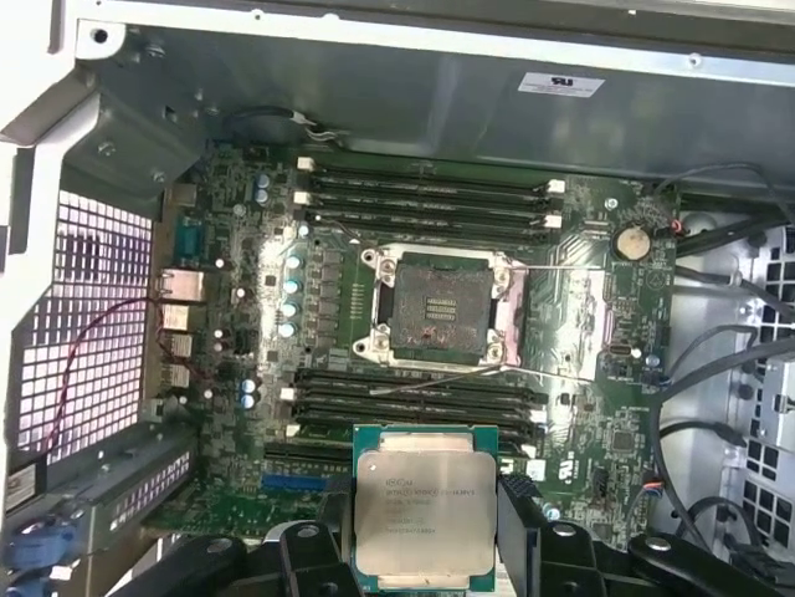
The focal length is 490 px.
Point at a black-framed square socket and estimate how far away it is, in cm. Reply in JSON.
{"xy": [439, 310], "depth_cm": 30.2}
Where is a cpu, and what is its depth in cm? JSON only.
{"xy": [425, 508], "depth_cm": 15.0}
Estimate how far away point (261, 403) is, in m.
0.305
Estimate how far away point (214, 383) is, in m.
0.303
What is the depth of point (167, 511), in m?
0.251
